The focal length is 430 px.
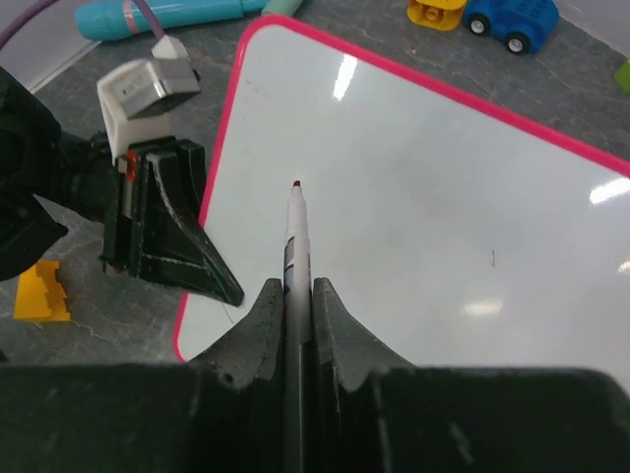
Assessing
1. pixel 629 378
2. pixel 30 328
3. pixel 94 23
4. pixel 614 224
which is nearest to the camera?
pixel 614 224

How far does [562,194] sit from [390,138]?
0.086 meters

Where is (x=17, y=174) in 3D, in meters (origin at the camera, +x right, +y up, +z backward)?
(-0.200, 0.041, -0.278)

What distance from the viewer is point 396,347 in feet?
0.881

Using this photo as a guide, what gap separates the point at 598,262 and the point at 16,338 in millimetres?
501

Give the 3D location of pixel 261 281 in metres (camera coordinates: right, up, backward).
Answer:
(-0.038, -0.031, -0.297)

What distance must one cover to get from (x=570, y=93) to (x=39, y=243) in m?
0.540

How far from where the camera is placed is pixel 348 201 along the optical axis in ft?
0.804

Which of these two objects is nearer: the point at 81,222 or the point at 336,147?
the point at 336,147

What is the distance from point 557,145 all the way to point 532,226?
0.040m

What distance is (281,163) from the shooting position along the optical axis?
0.823 ft

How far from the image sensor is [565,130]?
0.455m

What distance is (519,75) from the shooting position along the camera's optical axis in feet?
1.574

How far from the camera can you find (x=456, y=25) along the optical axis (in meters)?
0.503

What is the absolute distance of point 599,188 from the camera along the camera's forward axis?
0.632ft

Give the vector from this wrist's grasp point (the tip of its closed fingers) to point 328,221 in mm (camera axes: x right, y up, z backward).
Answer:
(12, 27, -105)

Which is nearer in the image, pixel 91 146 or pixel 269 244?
pixel 269 244

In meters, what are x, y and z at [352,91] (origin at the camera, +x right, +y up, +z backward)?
(0.019, 0.075, -0.220)

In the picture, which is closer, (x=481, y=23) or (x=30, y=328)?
(x=30, y=328)

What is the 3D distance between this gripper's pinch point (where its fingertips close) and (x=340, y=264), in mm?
115

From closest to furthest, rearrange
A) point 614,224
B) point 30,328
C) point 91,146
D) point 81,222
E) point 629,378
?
point 614,224 < point 629,378 < point 91,146 < point 30,328 < point 81,222

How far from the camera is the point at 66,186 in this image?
11.96 inches

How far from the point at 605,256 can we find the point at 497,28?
0.374 metres

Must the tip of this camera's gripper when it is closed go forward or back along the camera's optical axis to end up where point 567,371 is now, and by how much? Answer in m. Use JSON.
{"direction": "back", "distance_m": 0.114}

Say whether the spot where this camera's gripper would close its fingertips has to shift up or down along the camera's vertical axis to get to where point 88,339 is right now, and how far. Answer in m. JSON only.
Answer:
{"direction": "down", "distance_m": 0.085}

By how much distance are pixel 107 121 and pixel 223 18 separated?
318mm

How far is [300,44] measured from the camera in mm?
219
